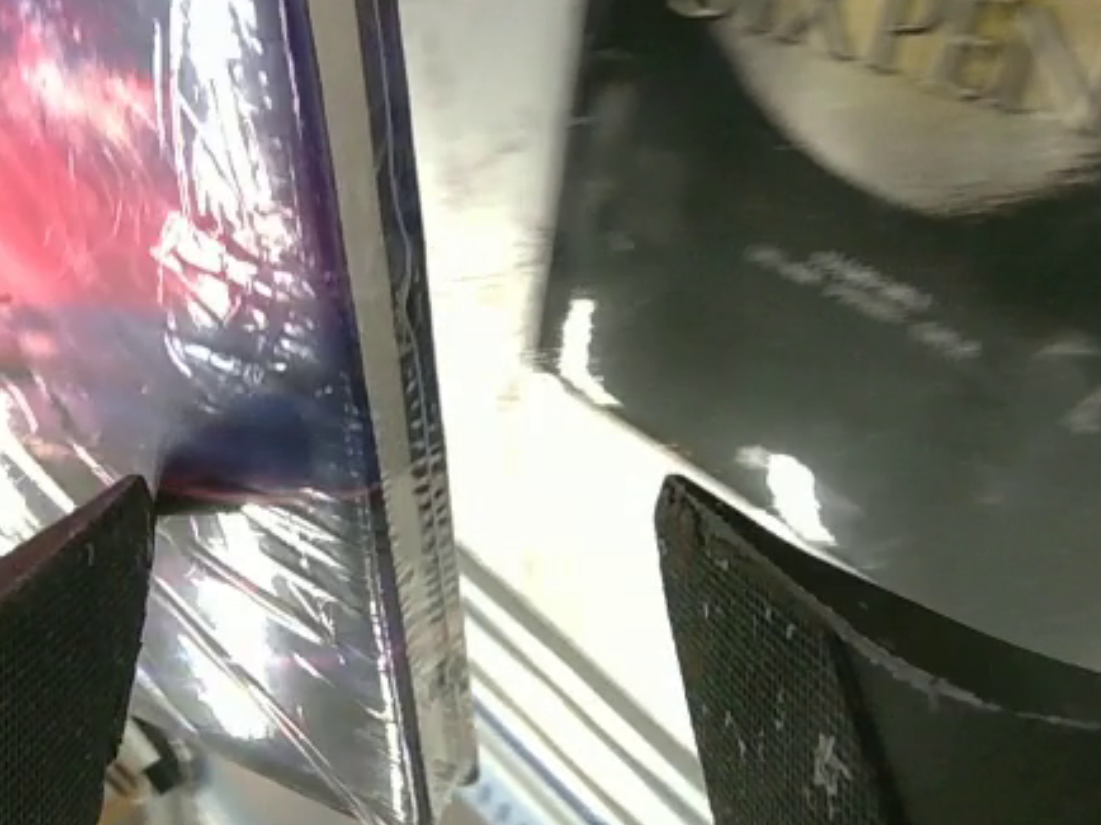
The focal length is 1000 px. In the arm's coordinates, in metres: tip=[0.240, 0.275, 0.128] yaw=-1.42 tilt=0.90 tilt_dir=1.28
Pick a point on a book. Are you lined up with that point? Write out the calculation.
Book: at (41, 16)
Going straight down, the gripper lands at: (403, 493)
Offset right in the image: about -0.026 m
Offset up in the image: about 0.070 m
Image right, in the arm's axes = (cos(yaw), sin(yaw)) = (cos(-1.42), sin(-1.42)) = (0.150, -0.989)
Image up, in the arm's axes = (-sin(yaw), cos(yaw)) = (0.989, 0.150)
Move = offset right * image right + offset up * image up = -0.026 * (0.150, -0.989) + 0.070 * (0.989, 0.150) = (0.065, 0.036) m
New position = tip + move = (0.240, 0.275) + (0.065, 0.036) = (0.305, 0.311) m
Length of the move = sqrt(0.065^2 + 0.036^2) = 0.074 m
Lined up (within 0.02 m)? 0.074 >= 0.02, so no
